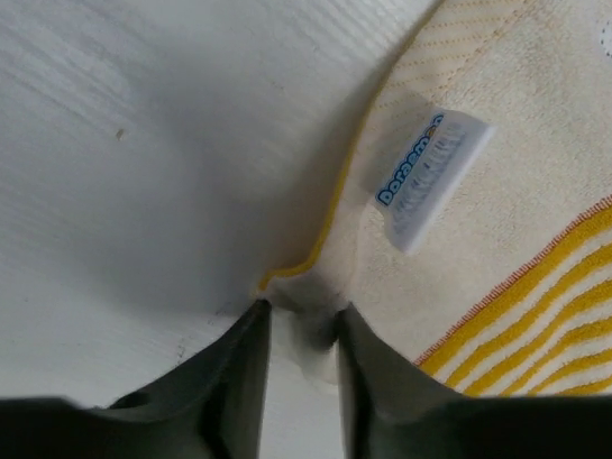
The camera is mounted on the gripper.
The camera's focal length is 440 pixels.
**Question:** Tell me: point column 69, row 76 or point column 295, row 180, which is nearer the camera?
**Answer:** point column 69, row 76

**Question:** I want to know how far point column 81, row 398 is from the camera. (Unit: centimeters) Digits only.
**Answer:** 15.4

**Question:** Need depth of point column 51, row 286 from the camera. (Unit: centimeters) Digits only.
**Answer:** 13.0

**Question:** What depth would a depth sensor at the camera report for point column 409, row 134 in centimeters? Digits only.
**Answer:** 12.6

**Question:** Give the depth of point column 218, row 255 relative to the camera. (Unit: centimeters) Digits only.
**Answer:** 13.5

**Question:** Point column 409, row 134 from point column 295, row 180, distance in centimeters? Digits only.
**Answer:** 3.5

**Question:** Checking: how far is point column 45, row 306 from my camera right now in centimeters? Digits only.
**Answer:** 13.3

